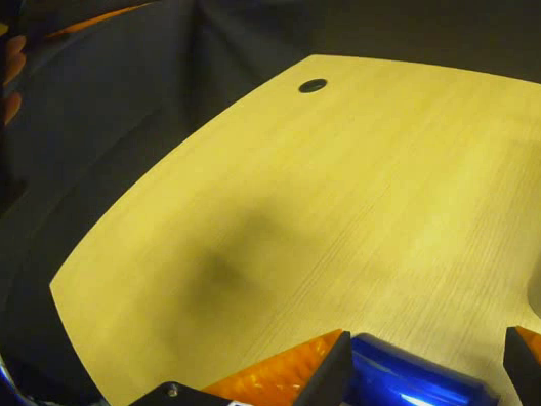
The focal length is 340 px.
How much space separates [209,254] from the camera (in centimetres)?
30.6

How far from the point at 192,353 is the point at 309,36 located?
0.559 meters

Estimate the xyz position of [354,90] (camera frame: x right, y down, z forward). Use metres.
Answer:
(0.101, -0.171, 0.422)

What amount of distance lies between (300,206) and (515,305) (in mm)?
200

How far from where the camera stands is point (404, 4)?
0.371 meters

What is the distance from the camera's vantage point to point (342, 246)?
25.3cm

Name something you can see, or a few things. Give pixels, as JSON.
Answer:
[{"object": "pop can", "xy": [421, 404]}]

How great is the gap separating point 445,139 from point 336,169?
0.374 ft

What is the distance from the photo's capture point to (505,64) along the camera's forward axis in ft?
1.068

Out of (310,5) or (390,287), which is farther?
(310,5)

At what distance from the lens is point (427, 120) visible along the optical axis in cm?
32.5

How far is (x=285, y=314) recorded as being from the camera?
232 mm

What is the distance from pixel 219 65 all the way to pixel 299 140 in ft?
1.671

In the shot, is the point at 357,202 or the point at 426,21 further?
the point at 426,21

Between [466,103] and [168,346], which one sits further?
[466,103]

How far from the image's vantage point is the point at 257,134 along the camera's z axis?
42.3 cm

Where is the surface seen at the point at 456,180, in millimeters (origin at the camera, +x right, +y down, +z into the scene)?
(156, -24, 255)

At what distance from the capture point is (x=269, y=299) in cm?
24.6
